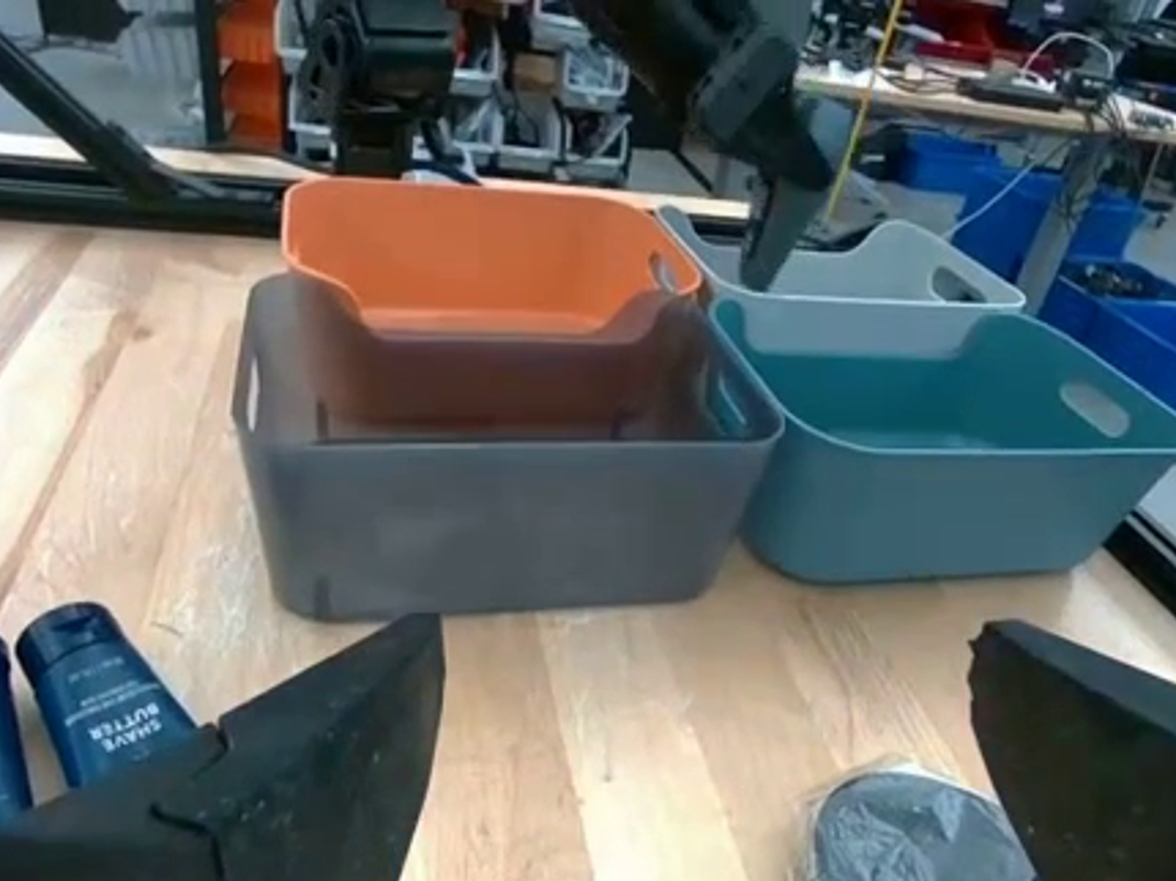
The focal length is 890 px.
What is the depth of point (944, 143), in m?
3.767
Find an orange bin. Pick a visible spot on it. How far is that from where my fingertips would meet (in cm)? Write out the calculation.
Where the fingertips would meet: pixel (701, 647), depth: about 10.9 cm
Orange bin: pixel (479, 291), depth: about 53.5 cm
Forward = object depth - fingertip depth = 53.5 - 10.9 = 42.6 cm
Right of the fingertips: about -9.3 cm
Down from the fingertips: about -14.2 cm
Total distance = sqrt(forward^2 + right^2 + down^2) = sqrt(42.6^2 + (-9.3)^2 + (-14.2)^2) = 45.9 cm
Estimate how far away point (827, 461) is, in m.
0.336
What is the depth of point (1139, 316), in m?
2.810
